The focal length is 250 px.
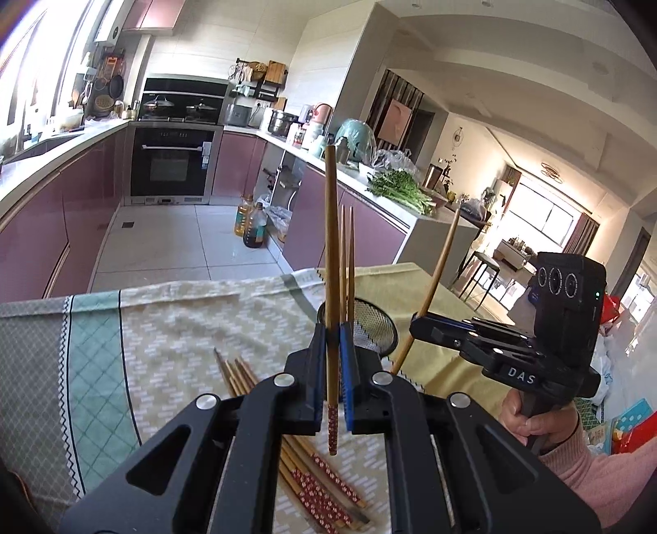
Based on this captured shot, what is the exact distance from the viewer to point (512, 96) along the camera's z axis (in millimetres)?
1863

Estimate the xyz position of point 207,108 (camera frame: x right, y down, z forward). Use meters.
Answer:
(-1.180, -1.505, 1.869)

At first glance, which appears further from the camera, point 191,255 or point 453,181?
point 453,181

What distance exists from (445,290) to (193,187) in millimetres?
2353

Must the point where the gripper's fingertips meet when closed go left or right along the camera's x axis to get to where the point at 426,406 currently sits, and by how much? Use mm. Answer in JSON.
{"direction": "right", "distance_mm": 33}

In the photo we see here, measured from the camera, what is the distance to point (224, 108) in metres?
2.069

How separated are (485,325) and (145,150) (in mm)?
2507

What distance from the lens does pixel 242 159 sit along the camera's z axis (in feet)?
7.251

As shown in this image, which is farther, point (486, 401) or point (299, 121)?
point (299, 121)

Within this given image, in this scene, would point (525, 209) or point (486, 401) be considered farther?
point (525, 209)

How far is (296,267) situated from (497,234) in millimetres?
5423

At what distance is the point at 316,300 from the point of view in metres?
0.430

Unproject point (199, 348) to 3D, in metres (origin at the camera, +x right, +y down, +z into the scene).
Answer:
(-0.162, 0.102, 0.271)

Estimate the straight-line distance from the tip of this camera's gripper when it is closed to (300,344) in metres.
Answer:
0.226

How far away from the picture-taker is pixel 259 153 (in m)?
2.119

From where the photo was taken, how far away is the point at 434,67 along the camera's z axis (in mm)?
2186

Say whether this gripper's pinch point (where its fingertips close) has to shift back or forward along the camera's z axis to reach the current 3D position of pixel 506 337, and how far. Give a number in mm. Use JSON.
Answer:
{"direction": "forward", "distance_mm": 50}

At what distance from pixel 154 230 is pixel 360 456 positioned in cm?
208.6

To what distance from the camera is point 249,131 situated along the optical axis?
2044 millimetres

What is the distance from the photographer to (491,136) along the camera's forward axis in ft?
14.678

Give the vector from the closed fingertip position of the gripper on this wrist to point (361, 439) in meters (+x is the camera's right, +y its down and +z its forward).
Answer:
(0.036, 0.163, 0.108)

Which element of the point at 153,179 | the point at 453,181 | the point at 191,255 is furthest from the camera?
the point at 453,181

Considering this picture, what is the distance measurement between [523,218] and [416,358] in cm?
674.1

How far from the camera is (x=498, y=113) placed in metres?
2.757

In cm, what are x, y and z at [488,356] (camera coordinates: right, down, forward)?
(10.6, 6.1, 13.8)

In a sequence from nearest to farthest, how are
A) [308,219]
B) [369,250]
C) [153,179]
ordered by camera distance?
[369,250] → [308,219] → [153,179]

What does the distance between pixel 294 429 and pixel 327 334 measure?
57 mm
